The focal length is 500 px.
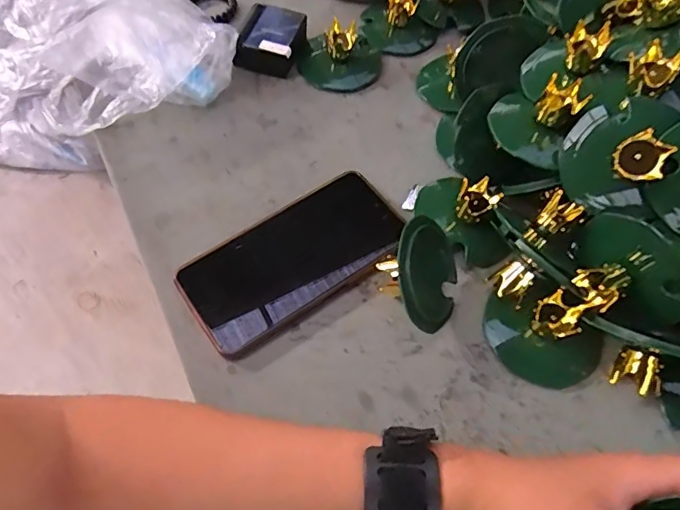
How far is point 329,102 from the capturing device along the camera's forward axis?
0.45 m

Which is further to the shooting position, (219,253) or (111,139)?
(111,139)

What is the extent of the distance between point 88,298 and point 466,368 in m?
0.97

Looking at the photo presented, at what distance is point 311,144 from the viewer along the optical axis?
42.8cm

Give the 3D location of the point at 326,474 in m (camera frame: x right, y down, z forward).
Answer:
(-0.007, 0.113, 0.258)

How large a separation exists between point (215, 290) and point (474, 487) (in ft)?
0.65

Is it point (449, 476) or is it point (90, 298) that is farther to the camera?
point (90, 298)

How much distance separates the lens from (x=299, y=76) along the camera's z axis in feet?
1.53

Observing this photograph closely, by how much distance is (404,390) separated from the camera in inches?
13.02

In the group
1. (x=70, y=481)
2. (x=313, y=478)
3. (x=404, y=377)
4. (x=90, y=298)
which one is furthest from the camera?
(x=90, y=298)

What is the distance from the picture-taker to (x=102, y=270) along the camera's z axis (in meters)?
1.11

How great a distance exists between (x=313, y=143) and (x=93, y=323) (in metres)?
0.87

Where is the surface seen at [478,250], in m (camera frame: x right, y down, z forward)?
(0.101, -0.003, 0.380)

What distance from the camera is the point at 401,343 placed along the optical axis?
1.141 feet

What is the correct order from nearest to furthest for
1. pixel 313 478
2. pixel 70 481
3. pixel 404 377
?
pixel 70 481 < pixel 313 478 < pixel 404 377

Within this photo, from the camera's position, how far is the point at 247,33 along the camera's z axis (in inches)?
17.83

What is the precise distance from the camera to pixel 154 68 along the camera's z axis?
39.6cm

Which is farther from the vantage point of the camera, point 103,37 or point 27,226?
point 27,226

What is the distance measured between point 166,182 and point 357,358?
0.21 meters

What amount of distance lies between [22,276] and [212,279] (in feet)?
3.11

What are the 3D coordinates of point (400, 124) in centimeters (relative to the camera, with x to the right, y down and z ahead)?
(5.2, -11.4, 44.4)

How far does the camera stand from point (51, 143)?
1165 mm

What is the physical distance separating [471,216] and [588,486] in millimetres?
186
